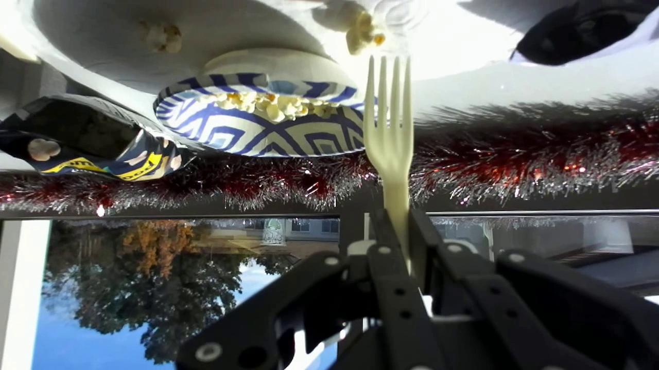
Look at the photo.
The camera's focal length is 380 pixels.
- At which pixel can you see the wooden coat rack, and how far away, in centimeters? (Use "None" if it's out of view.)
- None
- Where in the image can you see a fork? (Use "None" if it's out of view.)
- [392, 156]
- What's the distance to the patterned bowl seen at [242, 128] from the camera position (centimeters)? (Use "None" if it's out of view.)
- 28.4 centimetres.
